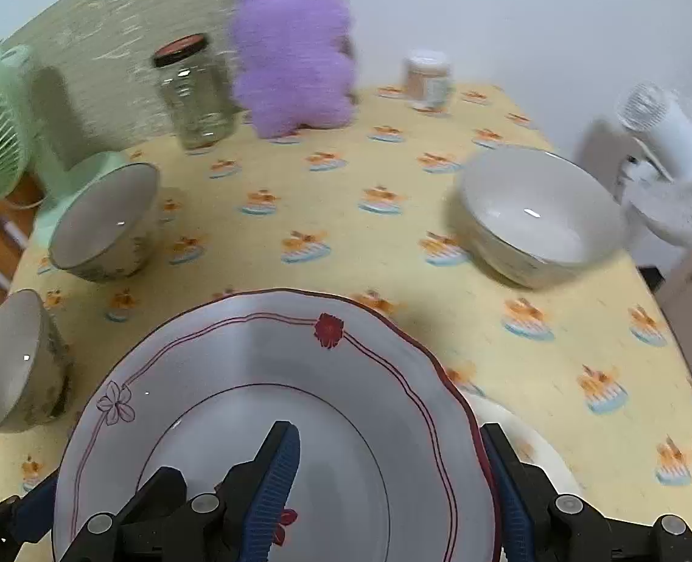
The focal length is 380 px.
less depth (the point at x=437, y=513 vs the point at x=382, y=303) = The point at x=437, y=513.
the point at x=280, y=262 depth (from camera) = 30.6 cm.
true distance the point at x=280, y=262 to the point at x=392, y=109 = 26.7 cm.
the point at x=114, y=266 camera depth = 27.0 cm.
